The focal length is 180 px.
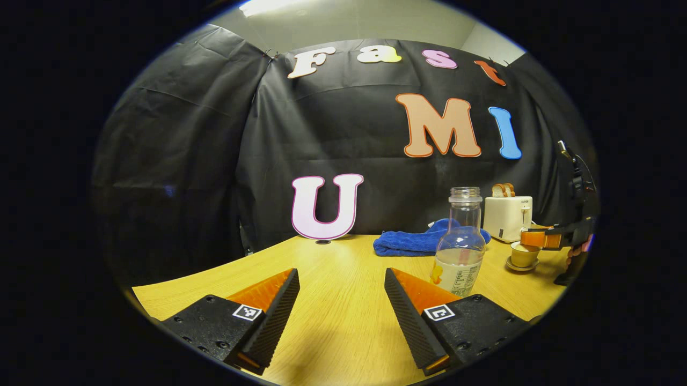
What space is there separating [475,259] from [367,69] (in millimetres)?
917

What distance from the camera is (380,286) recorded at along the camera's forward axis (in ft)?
0.915

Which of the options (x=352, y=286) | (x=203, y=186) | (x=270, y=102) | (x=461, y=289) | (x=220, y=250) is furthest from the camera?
(x=270, y=102)

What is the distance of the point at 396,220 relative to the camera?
687 mm

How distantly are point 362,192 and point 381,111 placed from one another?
400mm

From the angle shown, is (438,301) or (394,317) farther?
(394,317)

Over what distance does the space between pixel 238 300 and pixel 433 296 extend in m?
0.128

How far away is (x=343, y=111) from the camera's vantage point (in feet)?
2.209

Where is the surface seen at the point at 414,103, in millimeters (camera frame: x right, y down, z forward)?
(283, -424, 561)

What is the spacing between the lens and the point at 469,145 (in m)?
0.552

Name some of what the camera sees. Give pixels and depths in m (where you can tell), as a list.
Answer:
- cup [524,256]
- bottle [461,244]: 0.138 m
- towel [414,240]: 0.465 m

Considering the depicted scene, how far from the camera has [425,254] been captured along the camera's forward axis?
41.2 cm

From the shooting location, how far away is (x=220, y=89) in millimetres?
485

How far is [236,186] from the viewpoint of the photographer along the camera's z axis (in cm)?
70.1

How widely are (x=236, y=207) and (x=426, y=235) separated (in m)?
0.810

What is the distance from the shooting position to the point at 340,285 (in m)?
0.290

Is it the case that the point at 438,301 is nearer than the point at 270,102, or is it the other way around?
the point at 438,301

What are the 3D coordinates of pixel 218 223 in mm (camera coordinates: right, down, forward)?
(-545, 137, 597)
